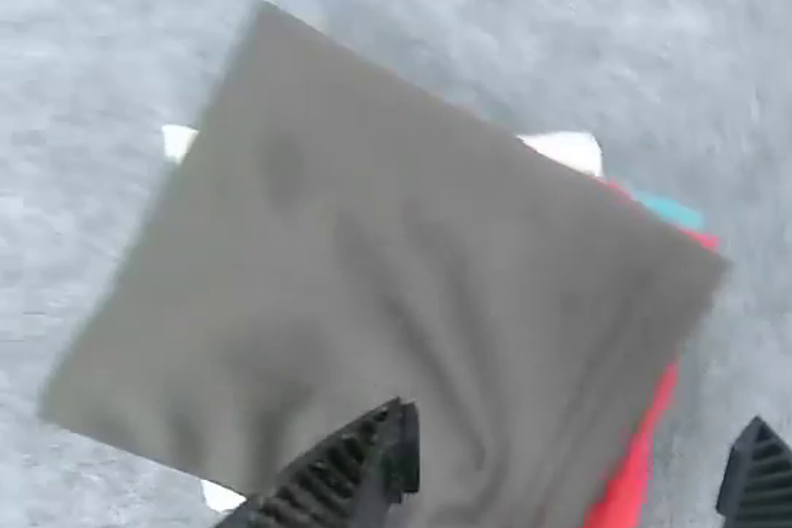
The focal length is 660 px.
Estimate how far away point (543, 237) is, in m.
0.214
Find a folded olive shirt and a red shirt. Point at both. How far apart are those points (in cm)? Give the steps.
Folded olive shirt: pixel (381, 296), depth ≈ 21.6 cm
Red shirt: pixel (620, 517), depth ≈ 22.5 cm
Difference in the image plane ≈ 10.9 cm
Depth difference = 22.5 − 21.6 = 0.9 cm
Straight-line distance = √(difference in the image plane² + depth difference²) = √(10.9² + 0.9²) = 10.9 cm
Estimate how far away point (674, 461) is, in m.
0.306
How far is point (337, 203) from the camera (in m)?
0.217
